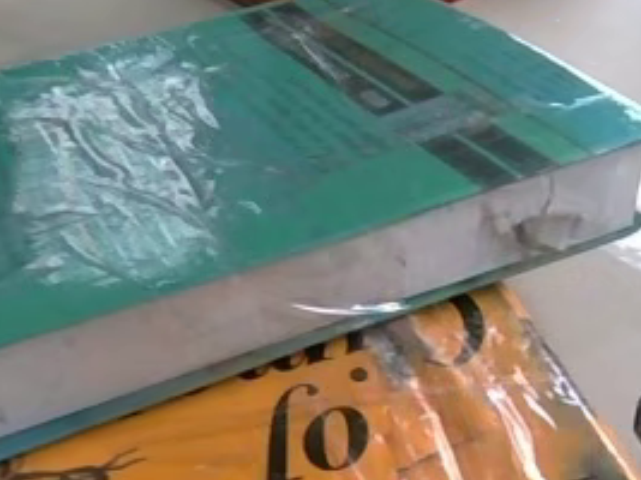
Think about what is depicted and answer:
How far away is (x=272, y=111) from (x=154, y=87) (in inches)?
1.71

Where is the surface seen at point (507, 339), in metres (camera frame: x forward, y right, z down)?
(0.233, 0.044, 0.024)

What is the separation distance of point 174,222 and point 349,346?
0.05m

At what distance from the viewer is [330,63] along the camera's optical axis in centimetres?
29.9

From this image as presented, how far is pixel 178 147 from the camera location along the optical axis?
260mm

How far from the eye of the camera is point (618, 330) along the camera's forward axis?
259mm

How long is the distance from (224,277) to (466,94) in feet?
0.33

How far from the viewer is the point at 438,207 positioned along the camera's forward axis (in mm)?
228

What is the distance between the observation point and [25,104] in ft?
0.95

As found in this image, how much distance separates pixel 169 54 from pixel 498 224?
13.2 centimetres

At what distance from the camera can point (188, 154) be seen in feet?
0.84

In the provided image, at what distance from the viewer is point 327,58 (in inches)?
11.91

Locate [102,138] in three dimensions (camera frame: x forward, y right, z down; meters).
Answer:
(0.268, -0.062, -0.029)

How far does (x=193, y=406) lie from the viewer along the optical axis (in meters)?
0.22

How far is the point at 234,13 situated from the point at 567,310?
6.10 inches

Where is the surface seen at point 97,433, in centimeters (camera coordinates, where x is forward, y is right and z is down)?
(21.2, -5.1, 4.5)

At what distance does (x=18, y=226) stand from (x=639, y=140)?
156 mm

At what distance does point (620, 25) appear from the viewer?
1.319ft
